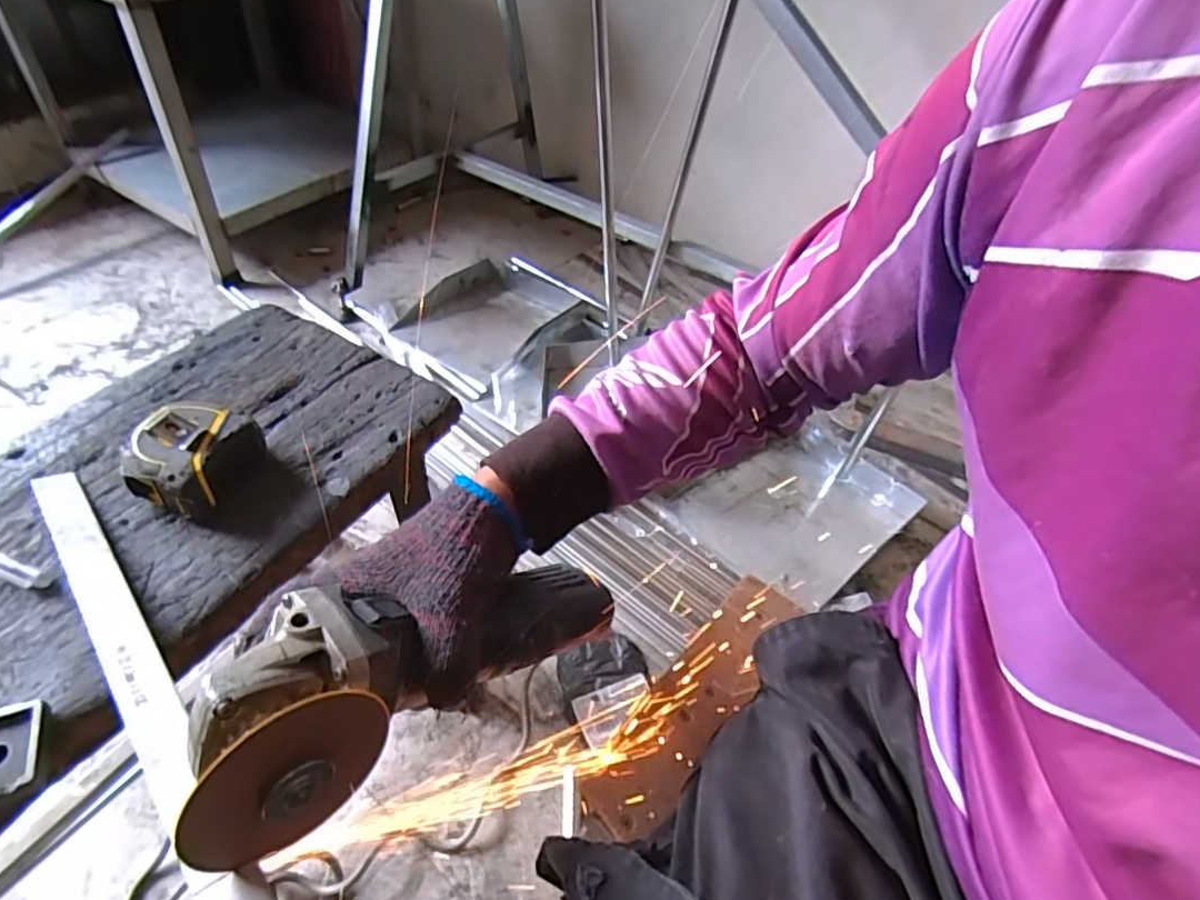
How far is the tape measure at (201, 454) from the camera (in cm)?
44.3
